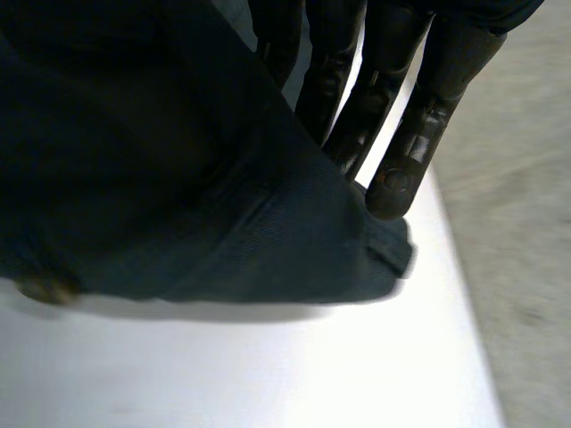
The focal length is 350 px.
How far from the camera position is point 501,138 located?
53.5 centimetres

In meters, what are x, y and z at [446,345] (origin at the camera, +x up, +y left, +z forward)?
(-0.149, -0.182, 0.386)

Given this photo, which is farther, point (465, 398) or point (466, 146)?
point (466, 146)

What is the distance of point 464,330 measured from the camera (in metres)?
0.46

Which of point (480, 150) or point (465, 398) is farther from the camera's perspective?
point (480, 150)

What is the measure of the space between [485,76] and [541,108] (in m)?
0.10

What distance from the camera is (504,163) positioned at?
20.71 inches

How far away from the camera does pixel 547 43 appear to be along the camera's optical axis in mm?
516

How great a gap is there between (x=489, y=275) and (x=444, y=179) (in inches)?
6.54

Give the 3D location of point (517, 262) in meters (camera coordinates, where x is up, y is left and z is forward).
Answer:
(-0.073, -0.333, 0.493)

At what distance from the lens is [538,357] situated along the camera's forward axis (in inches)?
18.10

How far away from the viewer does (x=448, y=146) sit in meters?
0.59

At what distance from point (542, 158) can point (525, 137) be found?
3.9 centimetres

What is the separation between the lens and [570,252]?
45.7 centimetres

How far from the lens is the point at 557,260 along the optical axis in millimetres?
465

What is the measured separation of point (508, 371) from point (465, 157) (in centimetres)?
32.0

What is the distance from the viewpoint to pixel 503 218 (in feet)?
1.69

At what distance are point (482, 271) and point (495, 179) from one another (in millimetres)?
141

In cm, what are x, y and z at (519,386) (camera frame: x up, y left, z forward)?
(-23.6, -31.8, 46.7)

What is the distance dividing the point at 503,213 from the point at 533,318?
5.89 inches
